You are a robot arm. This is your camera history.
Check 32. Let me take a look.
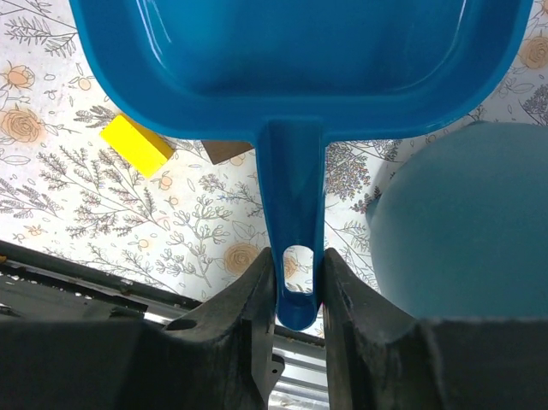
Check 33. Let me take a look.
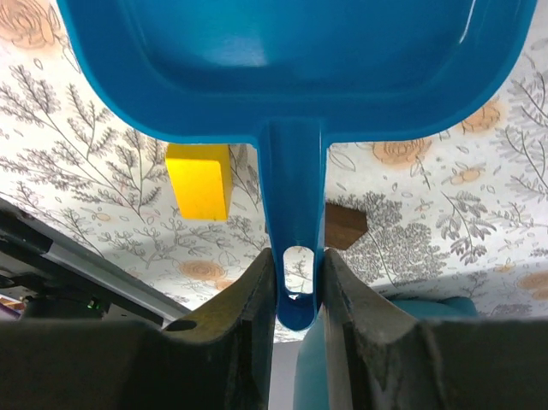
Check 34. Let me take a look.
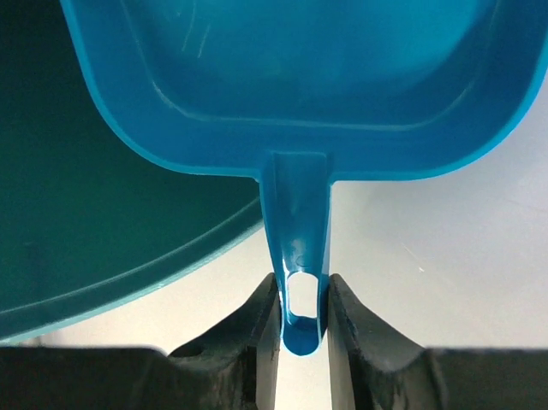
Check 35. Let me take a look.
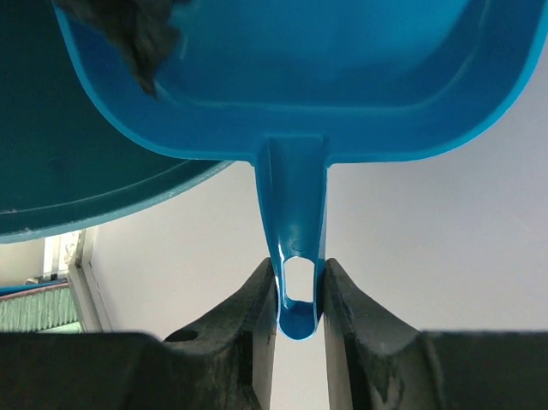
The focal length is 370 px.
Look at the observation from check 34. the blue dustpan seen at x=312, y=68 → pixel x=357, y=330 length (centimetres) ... 7.4
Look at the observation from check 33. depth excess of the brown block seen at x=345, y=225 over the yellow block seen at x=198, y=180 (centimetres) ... 5.0
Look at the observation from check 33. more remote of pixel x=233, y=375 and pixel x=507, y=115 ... pixel x=507, y=115
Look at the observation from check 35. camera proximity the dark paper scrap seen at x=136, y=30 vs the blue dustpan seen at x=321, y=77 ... dark paper scrap
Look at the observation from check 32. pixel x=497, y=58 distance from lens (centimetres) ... 9.0
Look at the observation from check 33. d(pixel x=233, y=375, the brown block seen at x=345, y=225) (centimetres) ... 17.5
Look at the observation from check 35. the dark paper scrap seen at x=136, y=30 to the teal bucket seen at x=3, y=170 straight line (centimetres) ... 10.1
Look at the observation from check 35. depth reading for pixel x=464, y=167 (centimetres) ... 13.7
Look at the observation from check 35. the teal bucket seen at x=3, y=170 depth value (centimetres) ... 15.1
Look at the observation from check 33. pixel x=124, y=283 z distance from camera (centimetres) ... 35.7
